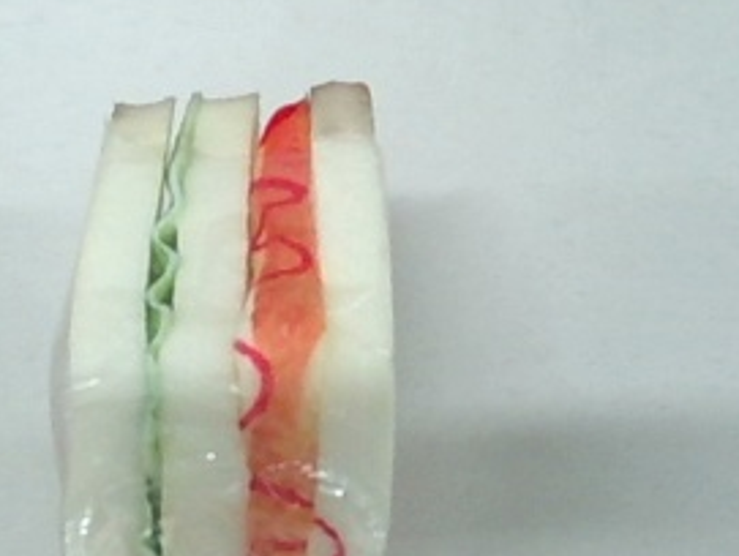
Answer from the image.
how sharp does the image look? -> a bit soft and grainy
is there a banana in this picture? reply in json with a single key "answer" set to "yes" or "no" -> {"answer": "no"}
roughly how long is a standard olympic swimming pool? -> 50 metres
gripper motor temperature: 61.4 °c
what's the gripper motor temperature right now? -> the gripper motor is at 61.4 °c.
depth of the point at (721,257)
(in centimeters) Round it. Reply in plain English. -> I'd estimate 28 centimeters.
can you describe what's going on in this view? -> a layered sandwich in clear plastic wrap is in front of a plain pale surface. it has white layers like bread, with a wavy green layer and an orange-red layer marked with red squiggles between them. a soft shadow falls off to the right, and nothing else is around.
